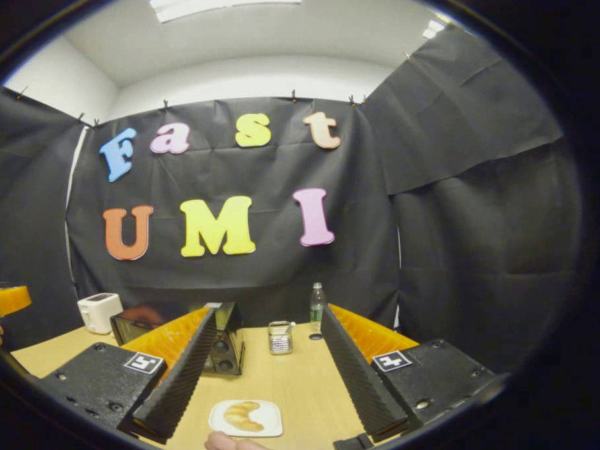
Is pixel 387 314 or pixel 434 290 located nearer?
pixel 434 290

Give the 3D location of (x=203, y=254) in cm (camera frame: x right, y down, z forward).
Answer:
(-43.7, 15.7, 89.5)

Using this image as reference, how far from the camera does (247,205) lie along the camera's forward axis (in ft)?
3.26

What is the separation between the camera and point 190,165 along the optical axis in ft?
3.17

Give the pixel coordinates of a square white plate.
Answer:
(245, 417)

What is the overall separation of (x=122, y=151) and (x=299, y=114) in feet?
3.73

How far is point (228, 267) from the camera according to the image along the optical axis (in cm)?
90.0

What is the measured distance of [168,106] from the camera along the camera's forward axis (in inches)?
38.61

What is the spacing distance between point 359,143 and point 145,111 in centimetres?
142.7

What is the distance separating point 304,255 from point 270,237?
0.592ft

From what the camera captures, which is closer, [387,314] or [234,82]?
[387,314]

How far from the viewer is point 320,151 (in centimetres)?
111.6

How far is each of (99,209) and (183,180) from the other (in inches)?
21.64

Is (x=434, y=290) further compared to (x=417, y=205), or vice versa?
(x=417, y=205)

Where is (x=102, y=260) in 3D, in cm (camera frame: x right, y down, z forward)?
(-99.9, 21.1, 71.3)

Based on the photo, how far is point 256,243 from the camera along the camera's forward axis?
0.96 meters

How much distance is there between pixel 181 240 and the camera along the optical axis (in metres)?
0.88

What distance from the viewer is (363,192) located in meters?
1.06
